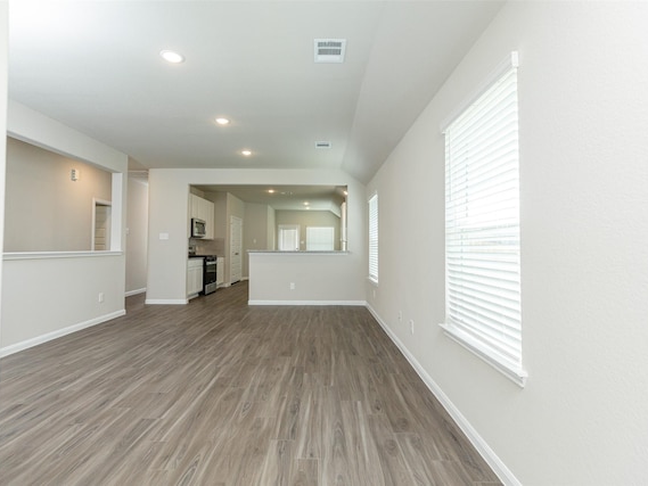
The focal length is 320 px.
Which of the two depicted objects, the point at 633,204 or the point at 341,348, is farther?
the point at 341,348

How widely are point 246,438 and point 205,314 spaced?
3.60 metres

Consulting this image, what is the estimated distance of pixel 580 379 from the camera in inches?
42.4

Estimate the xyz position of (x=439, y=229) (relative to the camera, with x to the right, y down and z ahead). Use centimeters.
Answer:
(82, -10, 233)

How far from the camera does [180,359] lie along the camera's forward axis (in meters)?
3.05

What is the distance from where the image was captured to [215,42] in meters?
2.26

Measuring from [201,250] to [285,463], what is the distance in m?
7.30

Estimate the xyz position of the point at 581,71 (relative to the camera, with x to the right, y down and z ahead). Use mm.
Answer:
(848, -568, 1084)

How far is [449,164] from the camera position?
2156 millimetres

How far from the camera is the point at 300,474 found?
1.51m

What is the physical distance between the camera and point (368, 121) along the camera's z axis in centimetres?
333

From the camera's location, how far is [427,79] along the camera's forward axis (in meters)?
2.23

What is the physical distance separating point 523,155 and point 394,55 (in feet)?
4.04

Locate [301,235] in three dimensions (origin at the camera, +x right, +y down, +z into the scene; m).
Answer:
(-0.86, -0.30, 11.88)

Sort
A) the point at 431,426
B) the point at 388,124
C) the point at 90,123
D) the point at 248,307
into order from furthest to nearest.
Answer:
the point at 248,307, the point at 90,123, the point at 388,124, the point at 431,426

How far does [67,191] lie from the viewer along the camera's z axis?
17.0ft

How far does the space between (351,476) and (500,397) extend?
791 mm

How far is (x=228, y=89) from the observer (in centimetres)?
293

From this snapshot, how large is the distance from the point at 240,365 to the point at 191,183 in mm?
4152

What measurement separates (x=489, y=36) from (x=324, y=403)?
237 cm

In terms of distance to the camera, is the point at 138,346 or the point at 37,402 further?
the point at 138,346

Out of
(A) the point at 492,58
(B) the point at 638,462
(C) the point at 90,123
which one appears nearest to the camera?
(B) the point at 638,462

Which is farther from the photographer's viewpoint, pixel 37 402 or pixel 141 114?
pixel 141 114
